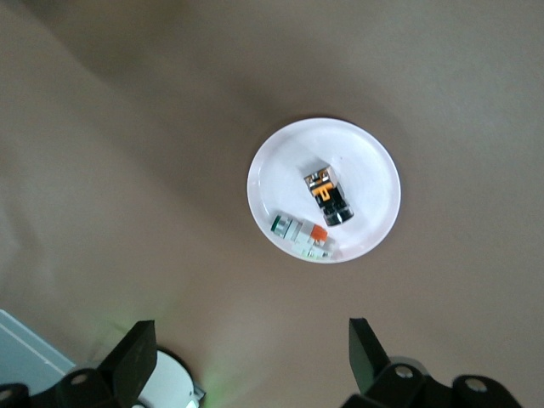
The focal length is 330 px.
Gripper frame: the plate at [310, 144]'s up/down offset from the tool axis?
4.1 inches up
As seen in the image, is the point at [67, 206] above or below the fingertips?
above
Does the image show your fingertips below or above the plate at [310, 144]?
below
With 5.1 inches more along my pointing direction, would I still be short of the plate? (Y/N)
Y
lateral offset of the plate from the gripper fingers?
2.2 inches right
